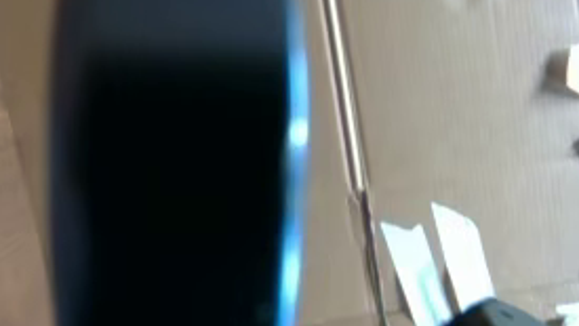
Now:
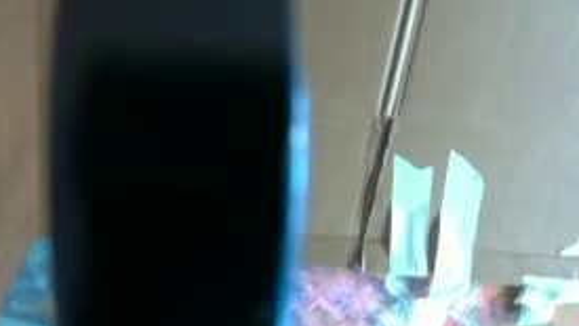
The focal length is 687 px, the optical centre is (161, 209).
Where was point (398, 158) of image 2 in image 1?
[386, 225]
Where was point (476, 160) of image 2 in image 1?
[459, 206]
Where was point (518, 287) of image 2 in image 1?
[557, 320]
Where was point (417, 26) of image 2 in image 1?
[355, 103]
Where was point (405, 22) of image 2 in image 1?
[342, 103]
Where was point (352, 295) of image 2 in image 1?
out of view
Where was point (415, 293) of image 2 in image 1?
out of view
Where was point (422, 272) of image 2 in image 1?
out of view
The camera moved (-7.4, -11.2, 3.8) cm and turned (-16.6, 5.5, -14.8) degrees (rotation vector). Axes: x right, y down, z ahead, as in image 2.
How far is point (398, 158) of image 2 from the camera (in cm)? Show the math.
Same point in image 1: (386, 225)
Lens distortion: small
Corrected for the turn = (386, 225) rotated by (16.6, -5.5, 14.8) degrees = (334, 76)
Shift in y = 76 - 158 = -82 px
Pixels from centre = 76 - 209 = -133 px
Depth = (focal length * move down - pixels from centre * move ahead) / shift = (687 * (-11.2) - (-133) * 3.8) / (-82) = (-7694.4 - (-505.4)) / (-82) = -7189 / (-82) = 87.7 cm
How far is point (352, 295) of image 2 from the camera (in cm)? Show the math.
Same point in image 1: out of view, so can't triangulate
Depth by eye ~ 98.6 cm
